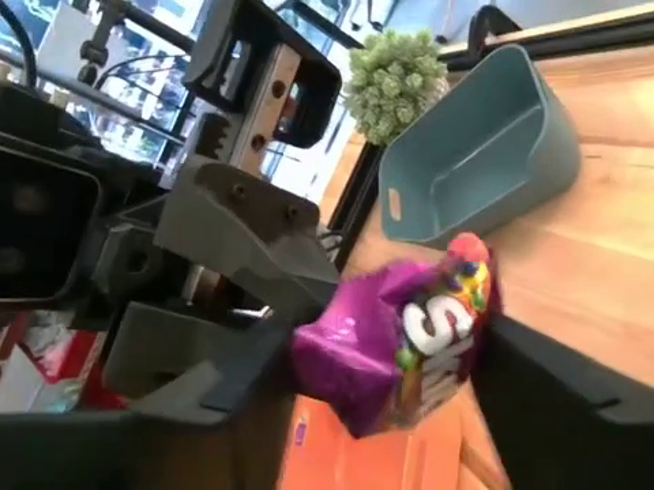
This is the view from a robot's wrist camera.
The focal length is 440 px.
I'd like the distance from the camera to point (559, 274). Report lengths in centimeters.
37.4 centimeters.
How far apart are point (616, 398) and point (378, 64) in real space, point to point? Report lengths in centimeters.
53.3 centimeters.
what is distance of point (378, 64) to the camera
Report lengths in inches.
21.0 inches.
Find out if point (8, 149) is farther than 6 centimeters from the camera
Yes.
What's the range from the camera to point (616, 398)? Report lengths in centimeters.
5.9 centimeters.
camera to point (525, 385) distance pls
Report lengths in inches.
2.9 inches.
